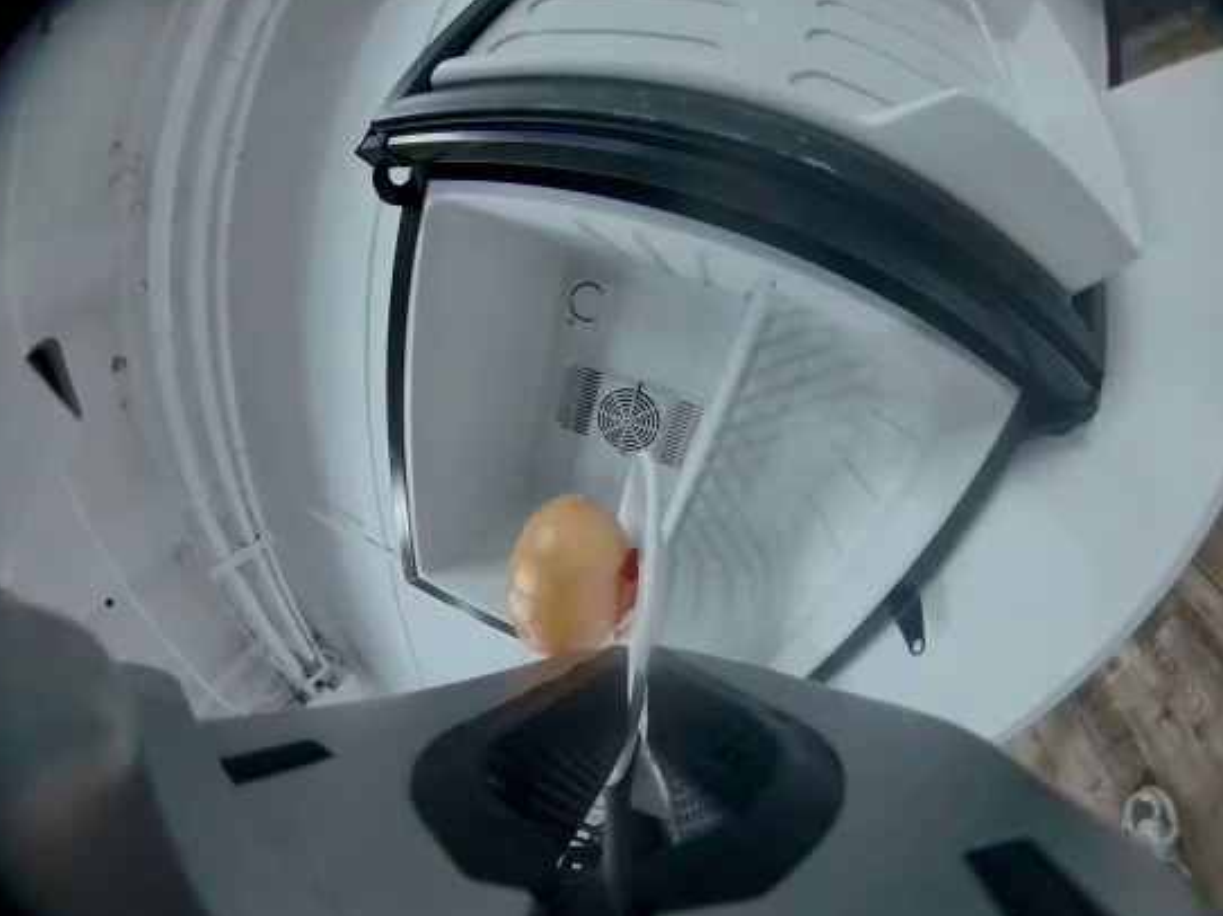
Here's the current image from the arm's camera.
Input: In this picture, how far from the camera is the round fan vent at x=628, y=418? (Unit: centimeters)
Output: The camera sees the round fan vent at x=628, y=418 at a depth of 43.2 cm.
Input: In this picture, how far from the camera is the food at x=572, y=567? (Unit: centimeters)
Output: The camera sees the food at x=572, y=567 at a depth of 15.4 cm.
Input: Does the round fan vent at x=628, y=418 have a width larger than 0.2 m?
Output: no
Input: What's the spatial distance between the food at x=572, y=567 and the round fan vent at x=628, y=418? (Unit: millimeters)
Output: The round fan vent at x=628, y=418 lies at a distance from the food at x=572, y=567 of about 303 mm.
